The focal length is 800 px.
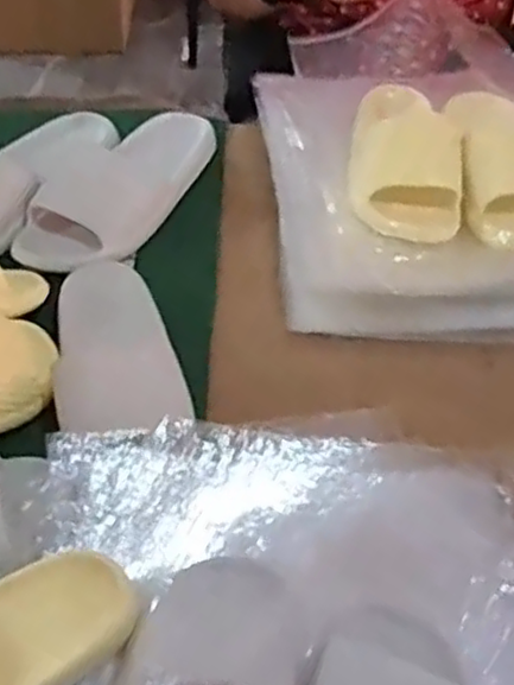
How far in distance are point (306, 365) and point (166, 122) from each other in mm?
321

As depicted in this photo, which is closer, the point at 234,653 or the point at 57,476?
the point at 234,653

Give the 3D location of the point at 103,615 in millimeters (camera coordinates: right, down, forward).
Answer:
(-102, 182, 507)

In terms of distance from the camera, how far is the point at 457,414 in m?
0.703

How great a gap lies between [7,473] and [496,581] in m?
0.354

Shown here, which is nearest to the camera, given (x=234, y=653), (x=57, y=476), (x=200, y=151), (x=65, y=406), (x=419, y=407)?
(x=234, y=653)

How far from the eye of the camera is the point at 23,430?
629 millimetres

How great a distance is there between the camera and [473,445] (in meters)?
0.690

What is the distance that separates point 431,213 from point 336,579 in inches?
14.58

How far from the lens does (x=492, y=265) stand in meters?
0.728

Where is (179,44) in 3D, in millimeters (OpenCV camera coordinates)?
(-210, -788, 2255)

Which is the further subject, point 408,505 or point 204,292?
point 204,292

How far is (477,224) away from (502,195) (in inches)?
1.39

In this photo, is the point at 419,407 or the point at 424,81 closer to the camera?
the point at 419,407

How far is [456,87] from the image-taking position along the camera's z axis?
927 millimetres

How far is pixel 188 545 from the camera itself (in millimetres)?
561

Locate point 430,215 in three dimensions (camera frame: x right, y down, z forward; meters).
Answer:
(0.159, -0.113, 0.758)

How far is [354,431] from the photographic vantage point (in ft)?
2.148

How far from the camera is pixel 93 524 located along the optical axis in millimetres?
560

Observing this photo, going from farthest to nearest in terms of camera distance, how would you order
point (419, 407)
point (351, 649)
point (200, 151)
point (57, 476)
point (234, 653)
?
point (200, 151) > point (419, 407) > point (57, 476) > point (351, 649) > point (234, 653)

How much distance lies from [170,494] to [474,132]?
1.540 ft

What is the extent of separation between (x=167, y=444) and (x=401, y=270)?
0.895 ft

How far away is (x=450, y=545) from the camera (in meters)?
0.559
